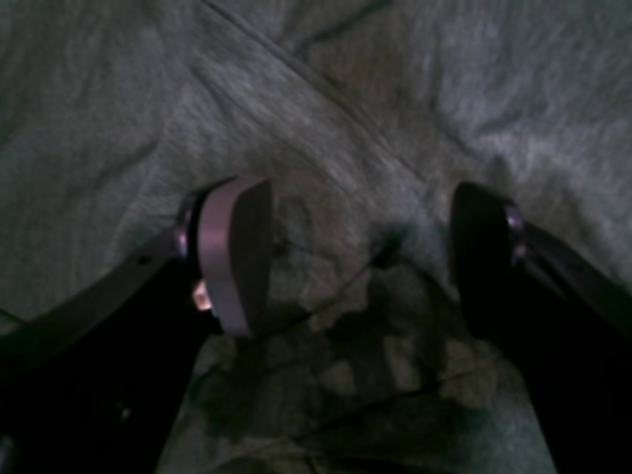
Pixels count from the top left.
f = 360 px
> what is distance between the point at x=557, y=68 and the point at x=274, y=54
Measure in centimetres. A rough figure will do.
10 cm
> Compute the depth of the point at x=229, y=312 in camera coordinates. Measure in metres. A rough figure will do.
0.09 m
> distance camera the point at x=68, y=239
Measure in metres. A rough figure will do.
0.19 m
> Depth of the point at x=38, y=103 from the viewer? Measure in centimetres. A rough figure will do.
19 cm
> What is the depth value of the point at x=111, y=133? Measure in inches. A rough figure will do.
7 in
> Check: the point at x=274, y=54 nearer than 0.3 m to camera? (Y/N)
Y
